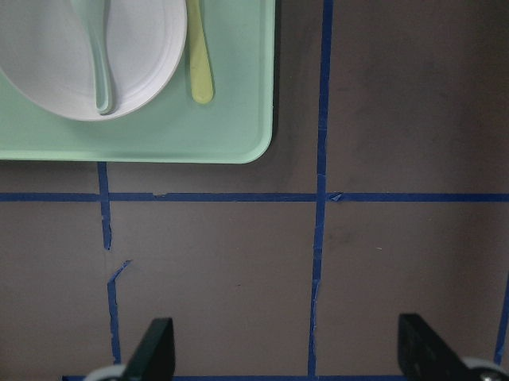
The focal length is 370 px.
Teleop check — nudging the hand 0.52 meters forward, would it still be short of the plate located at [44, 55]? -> no
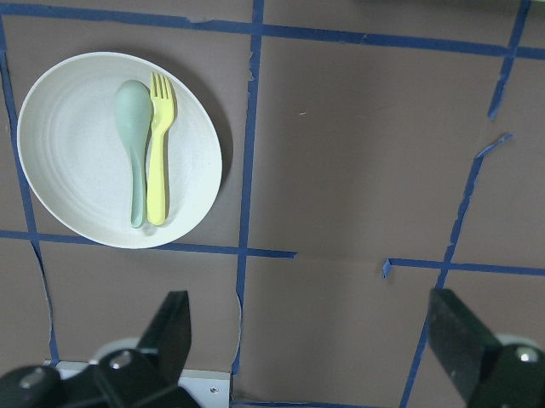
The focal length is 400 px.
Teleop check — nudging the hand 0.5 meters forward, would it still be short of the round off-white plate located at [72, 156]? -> no
